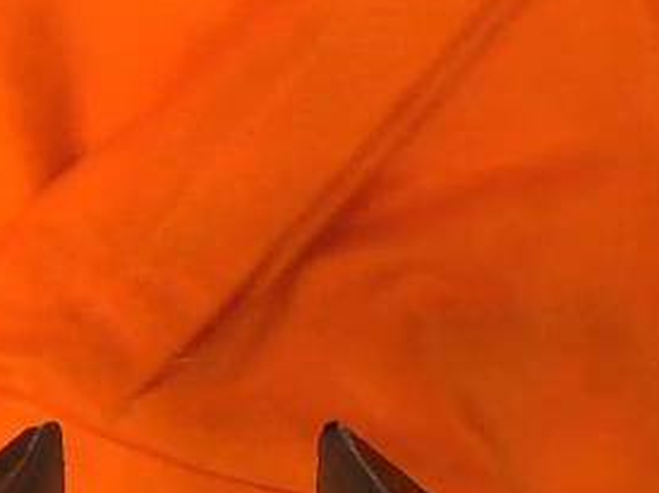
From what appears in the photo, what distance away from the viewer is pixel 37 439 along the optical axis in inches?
5.16

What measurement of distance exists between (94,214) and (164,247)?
1.8cm

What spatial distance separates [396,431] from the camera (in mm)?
214

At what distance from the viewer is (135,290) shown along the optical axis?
0.703ft

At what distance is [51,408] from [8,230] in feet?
0.147

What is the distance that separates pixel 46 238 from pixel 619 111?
125 mm

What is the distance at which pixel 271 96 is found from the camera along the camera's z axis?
202mm

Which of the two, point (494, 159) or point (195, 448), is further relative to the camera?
point (195, 448)

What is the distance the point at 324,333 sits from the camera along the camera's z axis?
0.210 m

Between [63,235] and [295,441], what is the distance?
0.236 ft

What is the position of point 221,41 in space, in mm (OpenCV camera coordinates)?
(-23, -43, 202)

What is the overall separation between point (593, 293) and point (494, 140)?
0.037 metres

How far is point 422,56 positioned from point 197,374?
0.085 meters

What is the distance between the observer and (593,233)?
199mm

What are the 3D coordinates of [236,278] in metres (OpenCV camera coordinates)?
(-0.021, 0.007, 0.210)

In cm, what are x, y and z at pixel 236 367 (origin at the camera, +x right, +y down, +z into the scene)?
(-2.2, 2.8, 21.4)

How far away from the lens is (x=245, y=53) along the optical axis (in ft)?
0.659

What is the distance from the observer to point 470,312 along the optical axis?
205mm

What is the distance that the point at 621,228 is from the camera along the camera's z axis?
0.198 meters

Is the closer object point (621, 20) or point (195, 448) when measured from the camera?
point (621, 20)

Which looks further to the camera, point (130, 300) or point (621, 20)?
point (130, 300)
